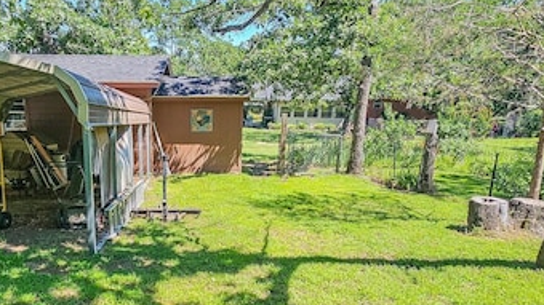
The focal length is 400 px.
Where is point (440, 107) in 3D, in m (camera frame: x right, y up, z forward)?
(4.42, 1.13, 12.48)

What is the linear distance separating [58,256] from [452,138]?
1445 centimetres

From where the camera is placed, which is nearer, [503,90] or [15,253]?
[15,253]

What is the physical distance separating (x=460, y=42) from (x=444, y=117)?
792cm

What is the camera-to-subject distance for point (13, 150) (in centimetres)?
826

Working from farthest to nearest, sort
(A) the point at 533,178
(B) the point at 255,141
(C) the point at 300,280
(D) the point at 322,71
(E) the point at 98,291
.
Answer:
(B) the point at 255,141 → (D) the point at 322,71 → (A) the point at 533,178 → (C) the point at 300,280 → (E) the point at 98,291

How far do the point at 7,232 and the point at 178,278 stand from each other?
3553 millimetres

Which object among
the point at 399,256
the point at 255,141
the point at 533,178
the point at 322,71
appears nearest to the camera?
the point at 399,256

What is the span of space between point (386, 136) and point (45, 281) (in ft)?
41.6

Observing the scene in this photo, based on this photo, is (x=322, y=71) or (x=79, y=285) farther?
(x=322, y=71)

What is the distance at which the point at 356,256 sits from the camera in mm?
5795

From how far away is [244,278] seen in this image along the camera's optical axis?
15.3 ft

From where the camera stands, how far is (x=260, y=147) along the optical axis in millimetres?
22264

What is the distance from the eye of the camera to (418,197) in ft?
34.2

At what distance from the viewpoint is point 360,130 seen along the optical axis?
1363 cm

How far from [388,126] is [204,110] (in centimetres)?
625

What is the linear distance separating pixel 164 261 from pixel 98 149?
207 centimetres

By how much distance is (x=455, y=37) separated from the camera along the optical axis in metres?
8.62

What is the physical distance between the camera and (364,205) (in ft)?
30.4

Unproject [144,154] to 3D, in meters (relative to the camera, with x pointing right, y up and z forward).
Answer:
(-3.73, -0.04, 11.11)

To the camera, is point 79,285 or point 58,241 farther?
point 58,241

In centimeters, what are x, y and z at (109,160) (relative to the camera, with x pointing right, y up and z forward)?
(-277, -13, 636)

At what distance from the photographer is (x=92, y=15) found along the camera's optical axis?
20105mm
